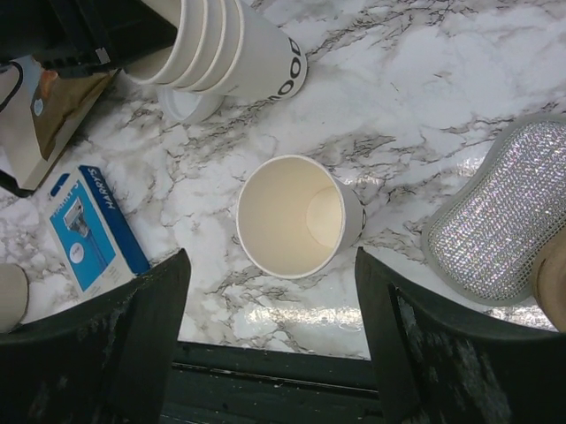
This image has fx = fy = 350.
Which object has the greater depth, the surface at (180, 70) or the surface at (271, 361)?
the surface at (271, 361)
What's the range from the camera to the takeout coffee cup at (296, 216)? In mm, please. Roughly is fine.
343 millimetres
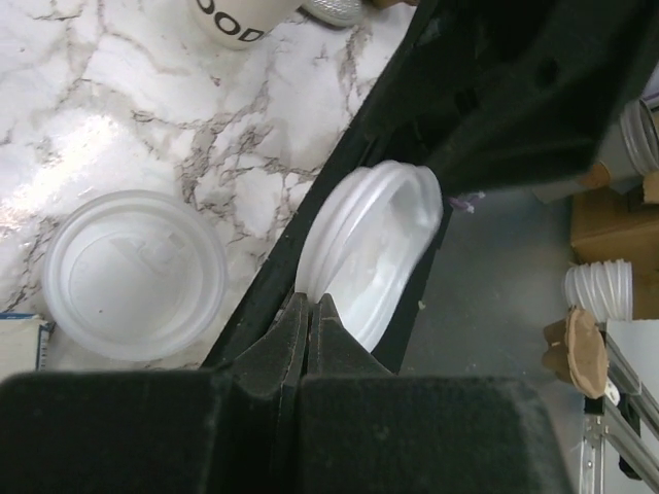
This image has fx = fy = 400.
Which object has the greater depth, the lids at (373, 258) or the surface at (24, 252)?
the surface at (24, 252)
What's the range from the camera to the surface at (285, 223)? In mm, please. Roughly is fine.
316 millimetres
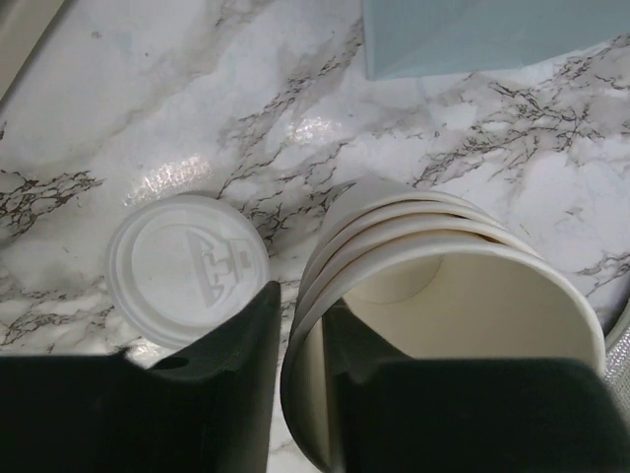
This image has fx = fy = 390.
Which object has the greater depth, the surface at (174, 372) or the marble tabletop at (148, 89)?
the marble tabletop at (148, 89)
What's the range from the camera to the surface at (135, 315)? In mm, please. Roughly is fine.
229 millimetres
